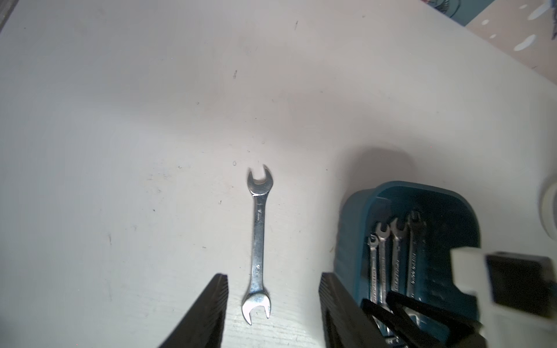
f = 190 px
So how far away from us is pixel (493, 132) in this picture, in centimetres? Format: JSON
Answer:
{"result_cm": 34.8}
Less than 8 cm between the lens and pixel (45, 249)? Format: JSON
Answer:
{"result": false}
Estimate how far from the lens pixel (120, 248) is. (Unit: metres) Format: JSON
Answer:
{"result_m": 0.215}
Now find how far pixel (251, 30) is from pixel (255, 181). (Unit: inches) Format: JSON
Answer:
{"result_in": 7.7}
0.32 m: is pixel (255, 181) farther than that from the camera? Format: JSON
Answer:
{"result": false}
